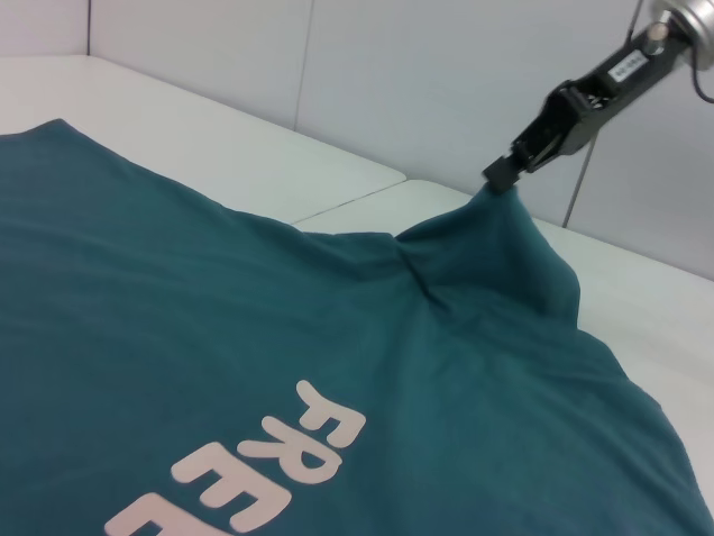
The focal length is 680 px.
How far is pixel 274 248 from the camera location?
57.2 cm

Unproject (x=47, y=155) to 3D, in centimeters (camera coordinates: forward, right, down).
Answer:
(65.8, -29.5, -10.7)

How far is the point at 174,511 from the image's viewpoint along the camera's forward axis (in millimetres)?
303

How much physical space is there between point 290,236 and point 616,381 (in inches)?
11.13

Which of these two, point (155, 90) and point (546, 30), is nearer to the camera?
point (546, 30)

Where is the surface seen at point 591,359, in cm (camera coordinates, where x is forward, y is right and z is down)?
(48.9, 16.6, 6.5)

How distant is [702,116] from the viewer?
70.3 cm

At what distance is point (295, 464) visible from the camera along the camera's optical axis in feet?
1.132

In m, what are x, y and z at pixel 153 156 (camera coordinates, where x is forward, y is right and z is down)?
(0.733, -0.218, -0.119)

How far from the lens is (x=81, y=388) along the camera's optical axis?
1.200ft

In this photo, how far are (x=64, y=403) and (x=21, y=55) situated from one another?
81.4 cm

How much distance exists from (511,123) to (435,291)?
33.2cm

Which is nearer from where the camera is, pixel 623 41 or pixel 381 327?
pixel 381 327

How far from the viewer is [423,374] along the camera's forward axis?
1.451 ft

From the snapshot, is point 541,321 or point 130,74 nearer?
point 541,321

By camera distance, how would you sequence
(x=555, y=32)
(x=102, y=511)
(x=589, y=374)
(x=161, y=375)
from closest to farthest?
(x=102, y=511), (x=161, y=375), (x=589, y=374), (x=555, y=32)

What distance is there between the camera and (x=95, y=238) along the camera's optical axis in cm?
52.6

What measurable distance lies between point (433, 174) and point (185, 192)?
0.348 metres

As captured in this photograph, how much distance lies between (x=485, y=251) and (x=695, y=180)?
0.312 meters

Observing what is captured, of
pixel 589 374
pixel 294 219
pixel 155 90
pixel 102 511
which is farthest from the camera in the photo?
pixel 155 90

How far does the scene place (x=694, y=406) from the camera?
1.605ft

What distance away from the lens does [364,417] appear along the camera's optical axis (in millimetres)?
391

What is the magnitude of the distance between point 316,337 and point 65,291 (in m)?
0.166
